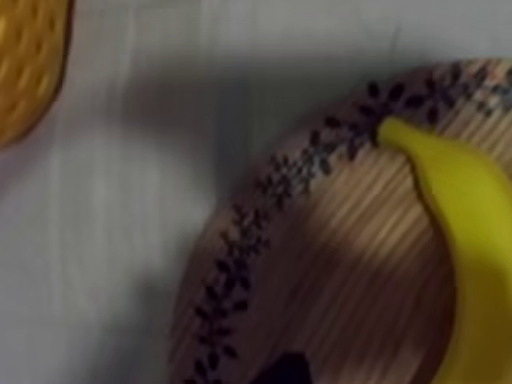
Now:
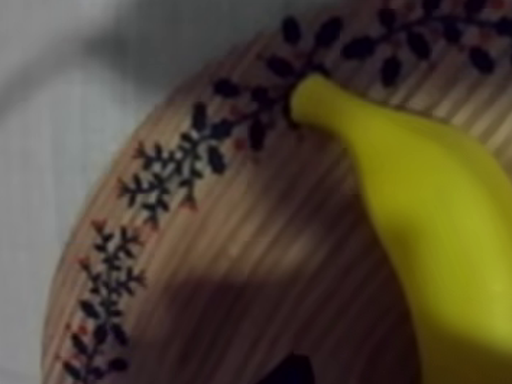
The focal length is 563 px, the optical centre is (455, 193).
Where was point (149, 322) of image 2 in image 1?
[269, 273]
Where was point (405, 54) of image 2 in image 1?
[441, 105]
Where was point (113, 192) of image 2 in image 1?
[250, 186]
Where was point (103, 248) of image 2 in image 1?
[239, 223]
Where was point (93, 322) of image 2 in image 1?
[225, 275]
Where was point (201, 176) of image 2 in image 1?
[315, 176]
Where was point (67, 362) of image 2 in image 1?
[198, 307]
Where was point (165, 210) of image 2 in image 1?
[288, 198]
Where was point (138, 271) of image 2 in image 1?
[265, 238]
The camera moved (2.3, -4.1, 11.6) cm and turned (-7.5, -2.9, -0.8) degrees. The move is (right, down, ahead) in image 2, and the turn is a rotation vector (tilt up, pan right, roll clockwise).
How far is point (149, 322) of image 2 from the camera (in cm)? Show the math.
Same point in image 1: (269, 273)
Lens distortion: too large to triangulate
Estimated depth ≈ 16.8 cm
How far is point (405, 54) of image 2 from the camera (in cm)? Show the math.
Same point in image 1: (441, 105)
Lens distortion: small
With the camera's turn undone = (441, 105) rotated by (7.5, 2.9, 0.8) degrees = (471, 27)
Parallax in x = 471 − 405 = 66 px
Pixels from centre = 471 − 455 = 16 px
Depth = (focal length × move right − pixels from centre × move ahead) / parallax = (563 × 2.3 − 16 × 11.6) / 66 = (1294.9 − 185.6) / 66 = 1109.3 / 66 = 16.8 cm
